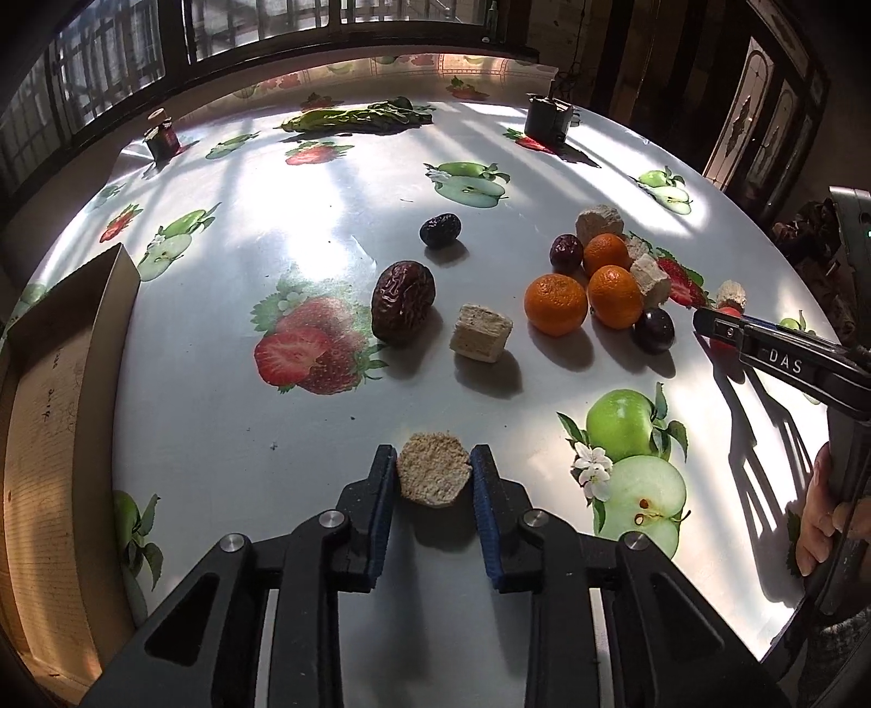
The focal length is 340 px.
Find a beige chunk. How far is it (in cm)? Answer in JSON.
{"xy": [434, 468], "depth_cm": 11.0}
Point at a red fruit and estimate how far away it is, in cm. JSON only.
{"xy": [286, 357], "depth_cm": 15.0}
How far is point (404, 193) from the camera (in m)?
0.233
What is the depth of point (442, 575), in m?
0.105
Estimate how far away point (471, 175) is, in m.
0.259
